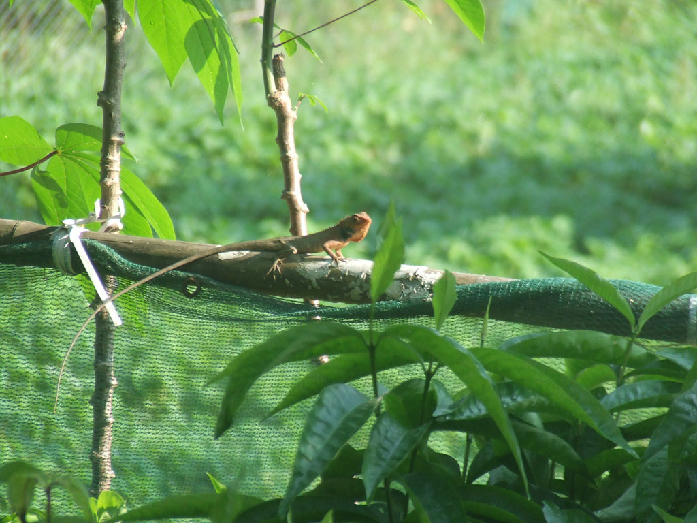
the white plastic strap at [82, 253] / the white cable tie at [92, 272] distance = 2.1 cm
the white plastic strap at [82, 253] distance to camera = 100.3 cm
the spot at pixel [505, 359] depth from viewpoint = 76.9 cm
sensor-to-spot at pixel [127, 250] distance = 104.4 cm
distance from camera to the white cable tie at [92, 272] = 100.2 cm
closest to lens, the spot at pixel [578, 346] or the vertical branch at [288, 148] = the spot at pixel [578, 346]
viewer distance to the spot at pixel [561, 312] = 96.0 cm
